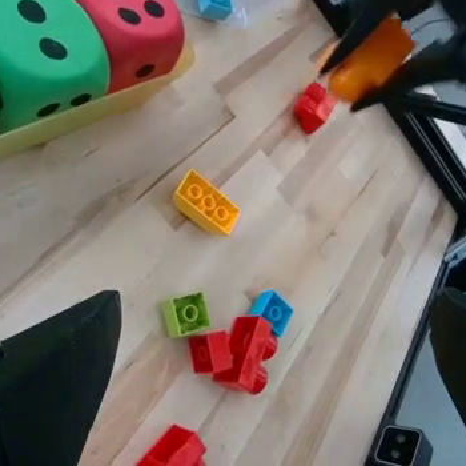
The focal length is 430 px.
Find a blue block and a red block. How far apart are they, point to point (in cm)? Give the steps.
Blue block: pixel (273, 308), depth ≈ 40.9 cm
Red block: pixel (208, 345), depth ≈ 35.2 cm
Gap across the image ≈ 6.2 cm
Depth gap = 40.9 - 35.2 = 5.7 cm
Distance = sqrt(gap across the image^2 + depth gap^2) = sqrt(6.2^2 + 5.7^2) = 8.4 cm
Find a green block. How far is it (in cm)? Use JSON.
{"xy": [31, 24], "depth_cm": 27.3}
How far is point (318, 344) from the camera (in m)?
0.459
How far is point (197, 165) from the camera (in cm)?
42.7
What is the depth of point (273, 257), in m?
0.454
